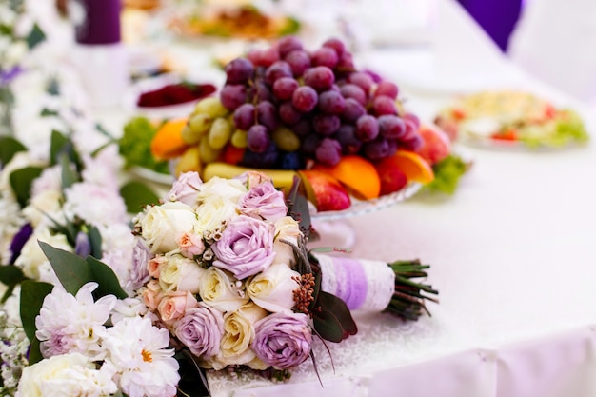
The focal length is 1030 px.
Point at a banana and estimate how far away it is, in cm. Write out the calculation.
Pixel: (236, 170)
Endpoints: (203, 168), (299, 176)
Apparent size = sqrt((299 - 203)**2 + (176 - 168)**2) = 96 px
True size ~ 11.2 cm
Distance = focal length * true size / apparent size = 1030 * 11.2 / 96 = 120.2 cm
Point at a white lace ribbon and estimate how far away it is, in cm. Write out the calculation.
Pixel: (357, 282)
Endpoints: (319, 264), (392, 294)
Apparent size = sqrt((392 - 319)**2 + (294 - 264)**2) = 79 px
True size ~ 8.4 cm
Distance = focal length * true size / apparent size = 1030 * 8.4 / 79 = 109.5 cm
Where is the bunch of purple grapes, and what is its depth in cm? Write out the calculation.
Pixel: (313, 107)
Endpoints: (222, 88), (418, 128)
Apparent size = sqrt((418 - 222)**2 + (128 - 88)**2) = 200 px
True size ~ 23.3 cm
Distance = focal length * true size / apparent size = 1030 * 23.3 / 200 = 120.0 cm
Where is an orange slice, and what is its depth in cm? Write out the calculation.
Pixel: (355, 176)
Endpoints: (316, 165), (380, 188)
Apparent size = sqrt((380 - 316)**2 + (188 - 165)**2) = 68 px
True size ~ 7.9 cm
Distance = focal length * true size / apparent size = 1030 * 7.9 / 68 = 119.7 cm
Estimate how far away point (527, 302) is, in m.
1.172
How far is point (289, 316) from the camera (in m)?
0.976
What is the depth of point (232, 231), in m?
0.978
